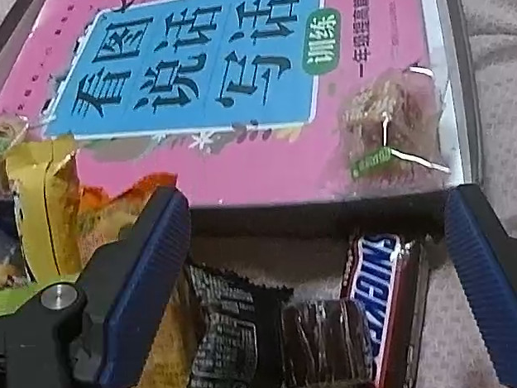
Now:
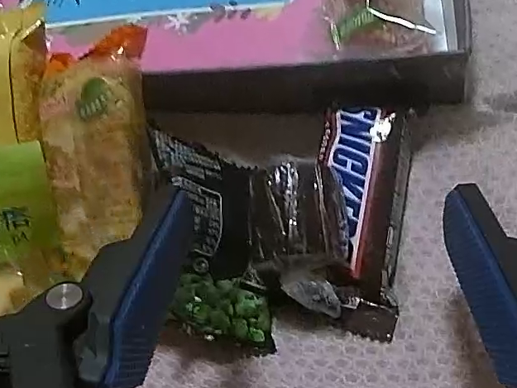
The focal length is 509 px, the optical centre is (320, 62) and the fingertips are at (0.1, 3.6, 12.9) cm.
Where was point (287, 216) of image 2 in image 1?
[316, 349]
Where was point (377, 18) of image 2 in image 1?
[394, 157]
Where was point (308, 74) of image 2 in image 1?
[331, 209]
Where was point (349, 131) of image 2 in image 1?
[370, 260]
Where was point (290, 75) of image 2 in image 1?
[314, 209]
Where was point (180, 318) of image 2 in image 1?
out of view
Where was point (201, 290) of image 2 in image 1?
out of view
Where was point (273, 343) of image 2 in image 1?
out of view
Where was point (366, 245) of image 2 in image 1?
[388, 364]
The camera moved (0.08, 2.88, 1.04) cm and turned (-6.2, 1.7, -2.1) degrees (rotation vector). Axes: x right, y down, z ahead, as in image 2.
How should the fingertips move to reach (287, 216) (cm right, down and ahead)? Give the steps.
Same point in image 1: (316, 349)
Lens distortion: too large to triangulate
Depth ≈ 13.2 cm
Right of the camera = (x − centre x) × depth ÷ focal length = (287 − 320) × 13.2 ÷ 509 = -0.9 cm
Down from the camera = (y − centre y) × depth ÷ focal length = (216 − 62) × 13.2 ÷ 509 = 4.0 cm
From the fingertips = (right, down, depth) − fingertips = (-0.9, 4.0, 13.2) − (0.1, 3.6, 12.9) = (-1.0, 0.4, 0.3) cm
Would the fingertips close on that exact spot? yes
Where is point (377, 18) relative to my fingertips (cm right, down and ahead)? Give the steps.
Same point in image 1: (394, 157)
Lens distortion: small
Corrected for the turn = (394, 157) rotated by (6.2, -1.7, 2.1) degrees = (375, 103)
Shift in y = 103 − 18 = 85 px
Pixels from centre = 103 − 62 = 41 px
Depth = (focal length × move down − pixels from centre × move ahead) ÷ shift = (509 × 2.88 − 41 × 1.04) ÷ 85 = (1465.92 − 42.64) ÷ 85 = 1423.28 ÷ 85 = 16.7 cm
Right of the camera = (x − centre x) × depth ÷ focal length = (377 − 320) × 16.7 ÷ 509 = 1.9 cm
Down from the camera = (y − centre y) × depth ÷ focal length = (18 − 62) × 16.7 ÷ 509 = -1.4 cm
From the fingertips = (right, down, depth) − fingertips = (1.9, -1.4, 16.7) − (0.1, 3.6, 12.9) = (1.8, -5.0, 3.8) cm
Would the fingertips close on that exact spot? no
